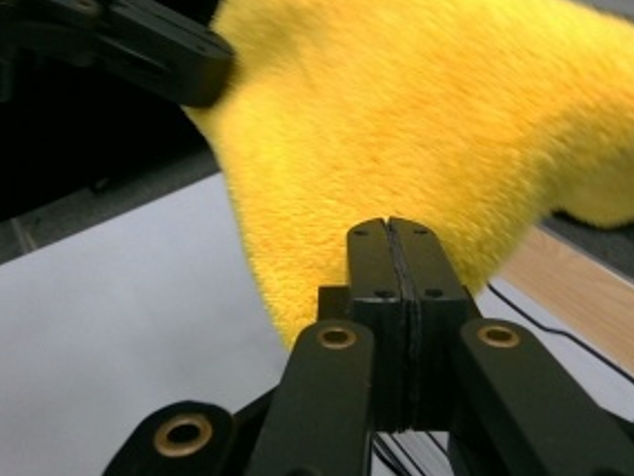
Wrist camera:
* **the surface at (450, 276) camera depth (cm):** 8.1
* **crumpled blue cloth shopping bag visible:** no
